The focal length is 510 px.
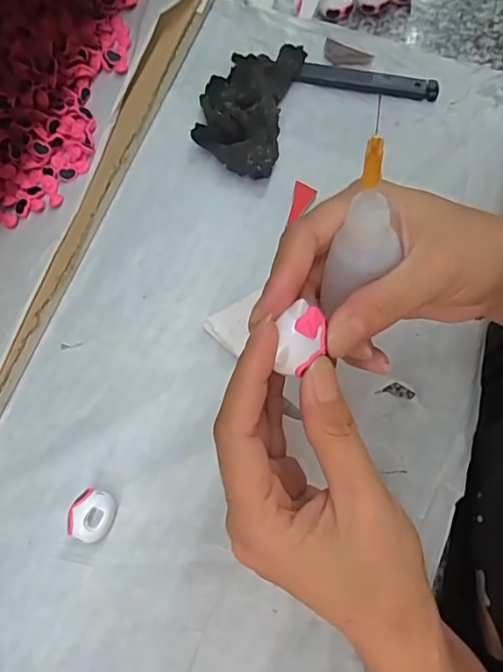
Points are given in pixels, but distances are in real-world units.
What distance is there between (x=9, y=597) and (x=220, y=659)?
112 mm

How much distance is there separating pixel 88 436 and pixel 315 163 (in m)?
0.234

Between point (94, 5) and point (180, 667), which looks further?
point (94, 5)

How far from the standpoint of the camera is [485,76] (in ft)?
1.254

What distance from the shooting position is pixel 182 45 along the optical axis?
381 mm

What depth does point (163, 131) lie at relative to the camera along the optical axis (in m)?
0.366

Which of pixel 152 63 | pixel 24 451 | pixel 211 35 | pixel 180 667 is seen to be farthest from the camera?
pixel 211 35

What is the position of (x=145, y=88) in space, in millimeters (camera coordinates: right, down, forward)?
(-74, -173, 357)

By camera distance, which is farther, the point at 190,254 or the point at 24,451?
the point at 190,254

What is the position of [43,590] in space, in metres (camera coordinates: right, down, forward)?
(-0.106, 0.130, 0.260)

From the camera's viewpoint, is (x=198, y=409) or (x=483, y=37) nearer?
(x=198, y=409)

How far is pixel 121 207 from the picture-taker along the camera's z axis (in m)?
0.343

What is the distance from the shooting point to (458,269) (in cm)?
19.1

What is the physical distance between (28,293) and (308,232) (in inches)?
7.59

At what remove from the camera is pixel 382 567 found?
0.173m

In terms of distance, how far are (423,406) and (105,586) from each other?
197 millimetres

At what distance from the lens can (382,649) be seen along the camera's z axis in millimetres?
178

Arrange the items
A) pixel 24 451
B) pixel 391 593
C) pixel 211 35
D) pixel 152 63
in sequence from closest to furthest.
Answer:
pixel 391 593, pixel 24 451, pixel 152 63, pixel 211 35

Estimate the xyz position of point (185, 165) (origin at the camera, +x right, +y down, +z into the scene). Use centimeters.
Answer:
(-4.6, -11.8, 35.2)

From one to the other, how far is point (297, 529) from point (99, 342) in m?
0.187

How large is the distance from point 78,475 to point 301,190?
0.737ft

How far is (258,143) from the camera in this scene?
1.125 ft

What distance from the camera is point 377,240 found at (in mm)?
176
